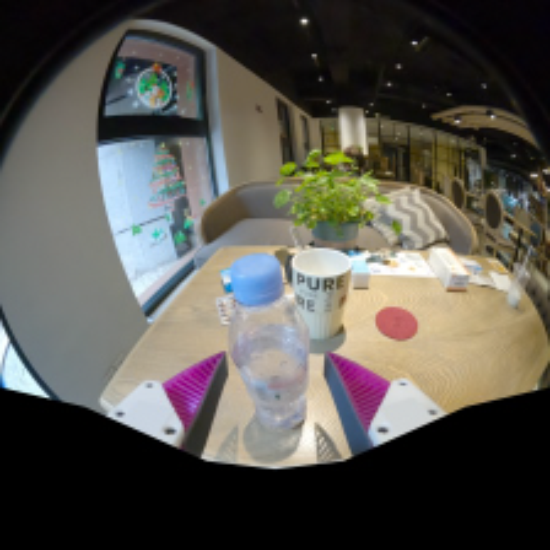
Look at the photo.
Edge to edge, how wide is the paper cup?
Somewhere near 3.0 inches.

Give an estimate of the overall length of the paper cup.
6.0 inches, roughly.

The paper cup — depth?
11.5 inches, roughly.

